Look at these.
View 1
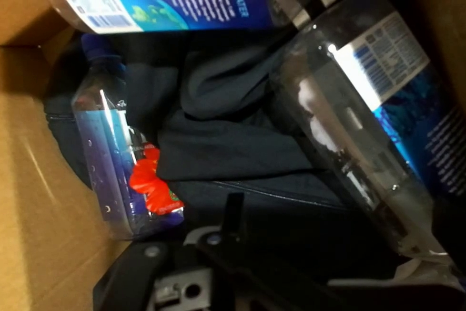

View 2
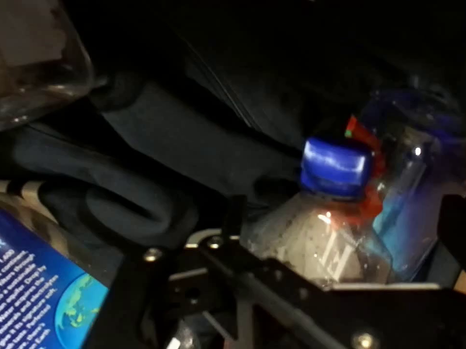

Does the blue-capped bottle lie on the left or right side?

right

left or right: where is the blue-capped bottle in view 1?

left

